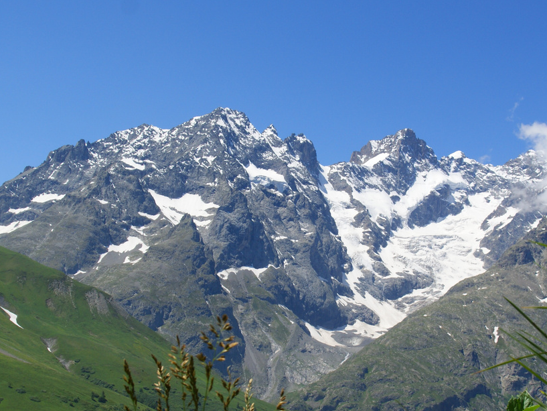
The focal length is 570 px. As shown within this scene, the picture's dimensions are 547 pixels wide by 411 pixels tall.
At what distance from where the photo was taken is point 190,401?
16.0 ft

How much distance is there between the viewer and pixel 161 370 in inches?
176

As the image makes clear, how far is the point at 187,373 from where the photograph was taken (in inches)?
181

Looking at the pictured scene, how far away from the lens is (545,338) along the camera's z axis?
3.98 metres

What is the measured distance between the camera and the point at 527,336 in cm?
431

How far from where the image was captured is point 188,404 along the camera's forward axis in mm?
4973
